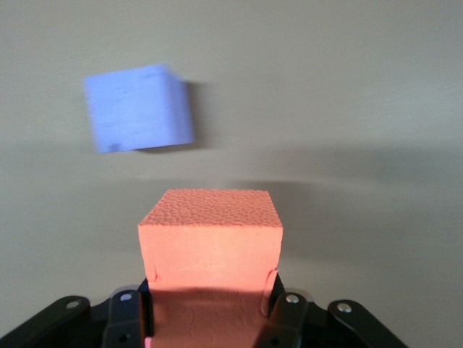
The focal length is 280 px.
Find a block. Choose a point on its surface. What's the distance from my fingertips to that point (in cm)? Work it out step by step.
Where the fingertips would meet: pixel (216, 283), depth ≈ 16.4 cm
Block: pixel (139, 106), depth ≈ 21.5 cm
Ahead = object depth − fingertip depth = 21.5 − 16.4 = 5.1 cm
Right of the fingertips ≈ -6.2 cm
Down from the fingertips ≈ -11.6 cm
Straight-line distance = √(ahead² + right² + down²) = √(5.1² + (-6.2)² + (-11.6)²) = 14.1 cm
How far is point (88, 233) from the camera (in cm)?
29.5
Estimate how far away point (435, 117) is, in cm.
24.5
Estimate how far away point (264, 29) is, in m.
0.247
